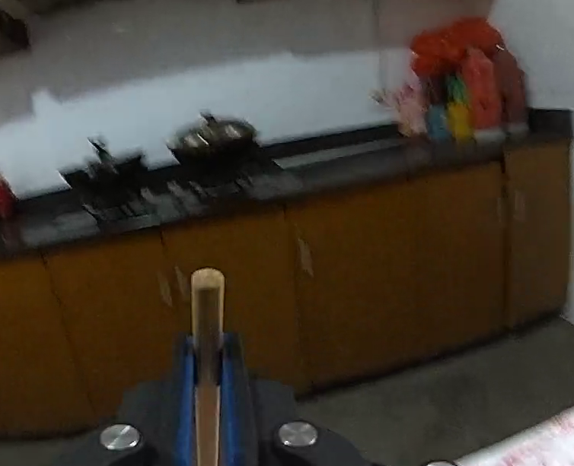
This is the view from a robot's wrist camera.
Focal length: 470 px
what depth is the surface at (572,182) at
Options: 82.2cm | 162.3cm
162.3cm
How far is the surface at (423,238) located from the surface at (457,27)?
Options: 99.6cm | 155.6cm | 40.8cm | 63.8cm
99.6cm
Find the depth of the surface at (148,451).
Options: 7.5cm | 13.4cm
7.5cm
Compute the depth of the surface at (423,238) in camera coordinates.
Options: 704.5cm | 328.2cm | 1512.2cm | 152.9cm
152.9cm
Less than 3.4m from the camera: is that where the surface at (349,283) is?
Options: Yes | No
Yes
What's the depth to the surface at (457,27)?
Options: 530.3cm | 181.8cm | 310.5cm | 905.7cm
181.8cm
